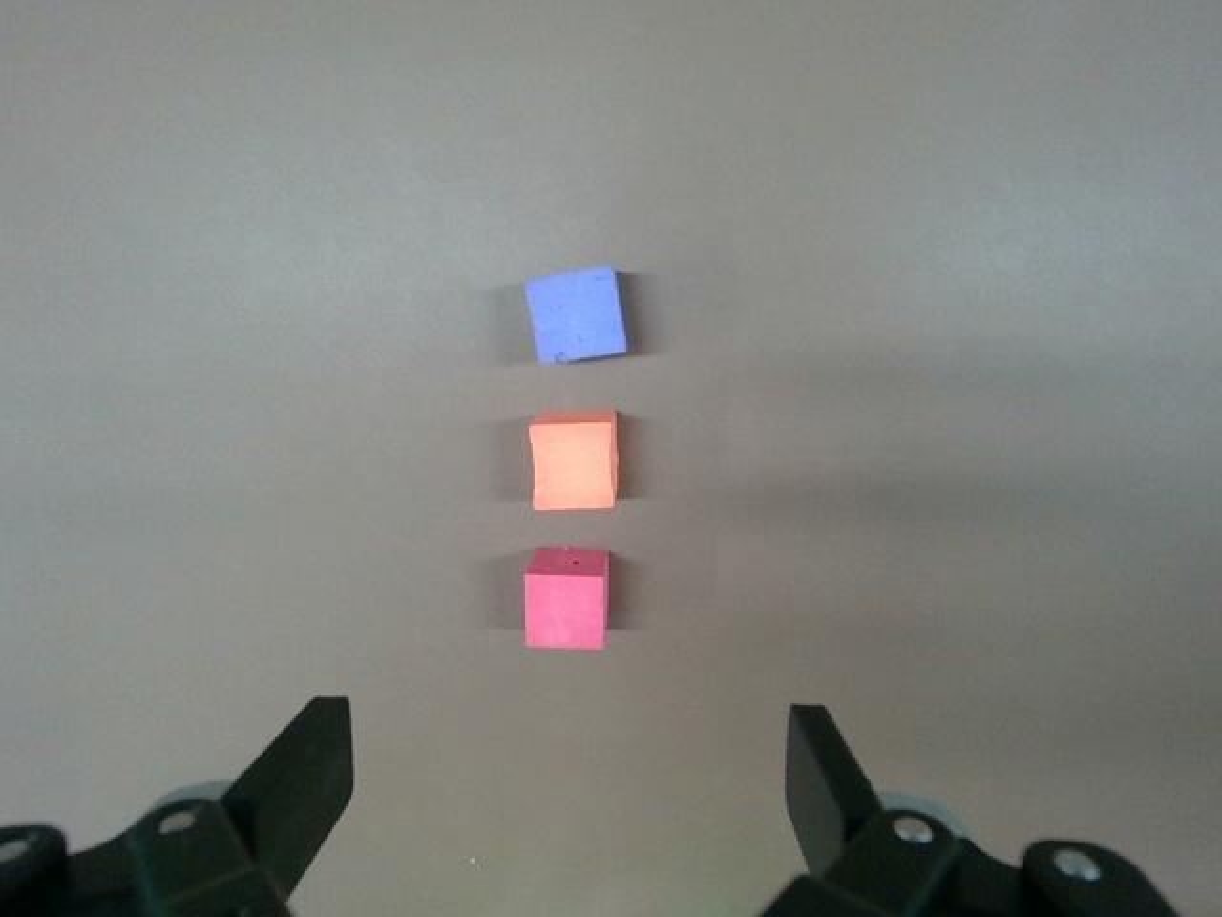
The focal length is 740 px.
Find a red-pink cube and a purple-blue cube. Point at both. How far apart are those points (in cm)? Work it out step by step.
Red-pink cube: at (566, 577), depth ≈ 55.5 cm
Purple-blue cube: at (575, 306), depth ≈ 51.1 cm
Offset across the image ≈ 19.4 cm
Depth offset = 55.5 − 51.1 = 4.4 cm
Distance = √(offset across the image² + depth offset²) = √(19.4² + 4.4²) = 19.9 cm
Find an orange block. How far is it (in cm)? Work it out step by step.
Position in the image: (575, 449)
Opposite edges: (572, 414), (576, 509)
Size in pixels = √((576 − 572)² + (509 − 414)²) = 95 px
Physical size ≈ 7.0 cm
Distance from the camera = focal length × physical size / size in pixels = 740 × 7.0 / 95 = 54.5 cm
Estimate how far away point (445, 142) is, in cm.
54.6
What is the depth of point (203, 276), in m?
0.574
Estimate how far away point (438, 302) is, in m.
0.572
